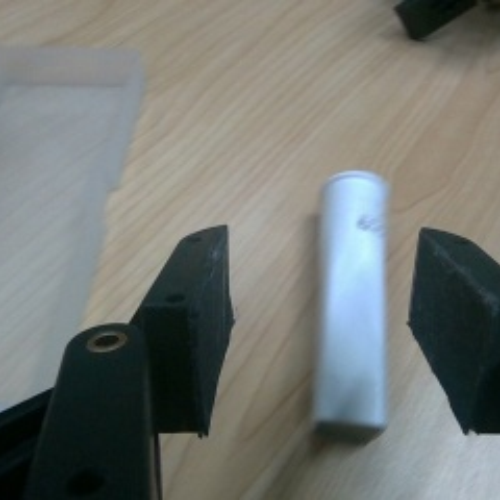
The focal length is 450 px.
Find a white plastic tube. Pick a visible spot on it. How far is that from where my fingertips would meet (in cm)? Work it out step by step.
Where the fingertips would meet: at (319, 280), depth ~ 11.4 cm
White plastic tube: at (351, 373), depth ~ 13.3 cm
Ahead = object depth - fingertip depth = 13.3 - 11.4 = 1.9 cm
Right of the fingertips ~ 1.1 cm
Down from the fingertips ~ 2.9 cm
Straight-line distance = sqrt(ahead**2 + right**2 + down**2) = sqrt(1.9**2 + 1.1**2 + 2.9**2) = 3.6 cm
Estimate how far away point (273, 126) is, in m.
0.22
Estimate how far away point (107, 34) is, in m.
0.26
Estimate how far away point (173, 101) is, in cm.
22.7
